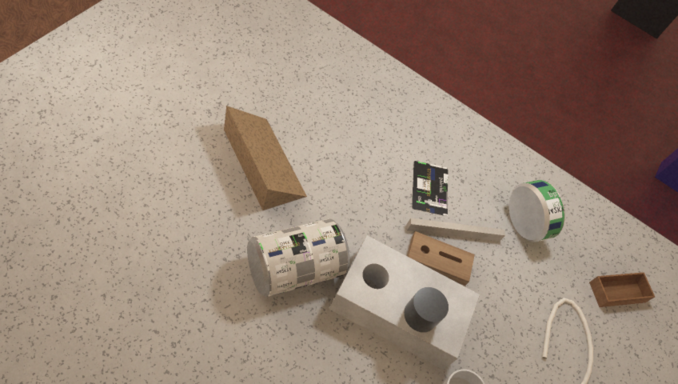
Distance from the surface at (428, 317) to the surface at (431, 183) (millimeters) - 262 millimeters
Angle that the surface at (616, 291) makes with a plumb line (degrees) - 90 degrees
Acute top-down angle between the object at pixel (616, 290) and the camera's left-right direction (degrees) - 10 degrees
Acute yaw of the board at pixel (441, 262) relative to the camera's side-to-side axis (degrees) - 17 degrees
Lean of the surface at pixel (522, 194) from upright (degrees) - 0 degrees
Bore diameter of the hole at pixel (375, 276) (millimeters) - 34 millimeters
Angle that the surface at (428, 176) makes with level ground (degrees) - 0 degrees
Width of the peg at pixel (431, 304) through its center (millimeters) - 43 millimeters
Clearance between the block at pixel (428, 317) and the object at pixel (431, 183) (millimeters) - 105 millimeters
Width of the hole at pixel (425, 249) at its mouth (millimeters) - 13 millimeters
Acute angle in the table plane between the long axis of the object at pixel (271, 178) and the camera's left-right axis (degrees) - 63 degrees
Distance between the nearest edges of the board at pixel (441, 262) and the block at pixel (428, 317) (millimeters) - 20 millimeters
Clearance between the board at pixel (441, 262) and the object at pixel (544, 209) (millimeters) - 88 millimeters
